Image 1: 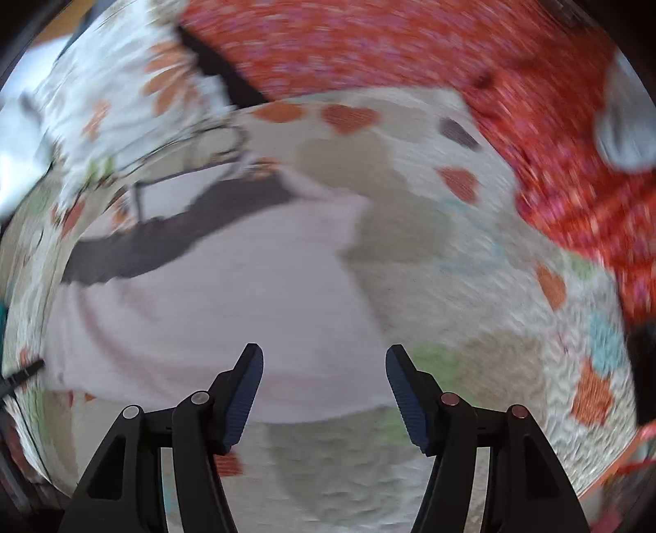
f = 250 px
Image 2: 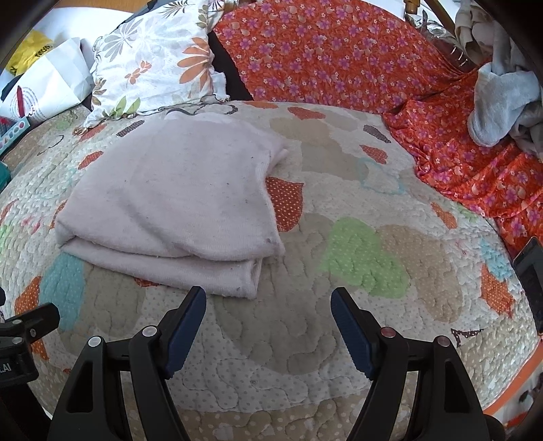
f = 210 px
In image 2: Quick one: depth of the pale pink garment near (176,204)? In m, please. 0.146 metres
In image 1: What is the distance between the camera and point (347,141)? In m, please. 0.286 metres
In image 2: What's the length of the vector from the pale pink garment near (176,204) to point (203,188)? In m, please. 0.025 metres
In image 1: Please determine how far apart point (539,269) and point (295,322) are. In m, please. 0.272 metres
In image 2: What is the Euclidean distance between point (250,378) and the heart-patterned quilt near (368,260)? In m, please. 0.137 metres
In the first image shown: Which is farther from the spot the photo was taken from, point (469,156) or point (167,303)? point (469,156)
